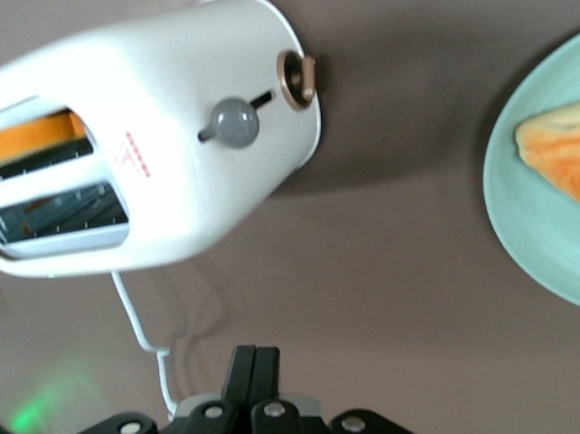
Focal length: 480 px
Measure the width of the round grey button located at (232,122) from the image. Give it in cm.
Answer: 2.3 cm
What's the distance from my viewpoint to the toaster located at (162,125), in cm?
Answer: 21.5 cm
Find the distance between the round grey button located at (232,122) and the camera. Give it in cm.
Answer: 21.4 cm
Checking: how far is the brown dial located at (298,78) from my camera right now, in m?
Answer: 0.301 m
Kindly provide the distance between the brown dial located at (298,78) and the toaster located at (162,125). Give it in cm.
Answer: 11.5 cm
